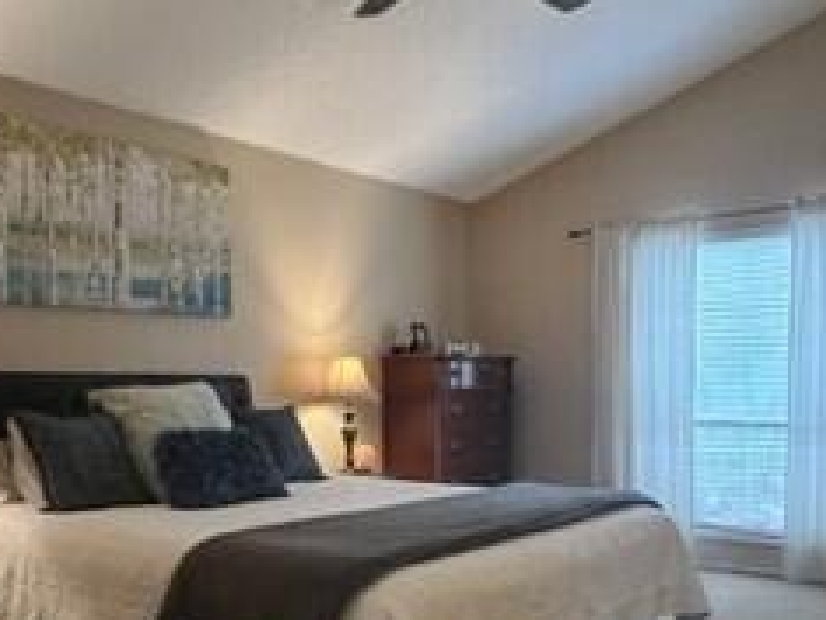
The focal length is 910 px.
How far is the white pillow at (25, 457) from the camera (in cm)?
337.9
